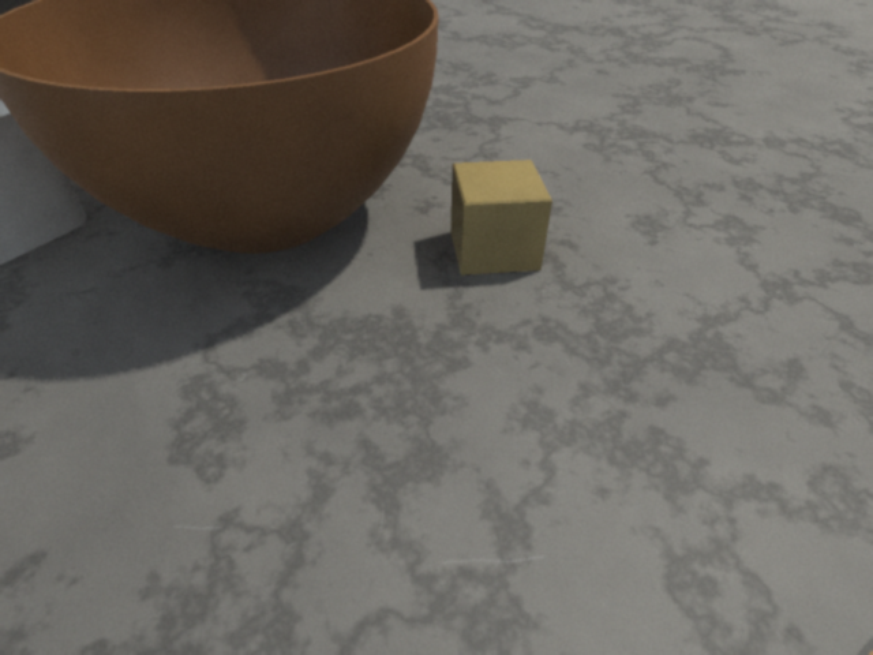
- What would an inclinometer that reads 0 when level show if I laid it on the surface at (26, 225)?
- 90°.
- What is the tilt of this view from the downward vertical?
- 48°.
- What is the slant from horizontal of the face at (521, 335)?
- 0°.
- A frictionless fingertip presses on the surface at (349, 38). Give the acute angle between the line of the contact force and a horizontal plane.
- 16°.
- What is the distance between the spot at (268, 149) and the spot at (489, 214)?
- 97mm.
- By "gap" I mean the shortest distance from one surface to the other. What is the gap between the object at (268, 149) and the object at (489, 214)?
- 22mm.
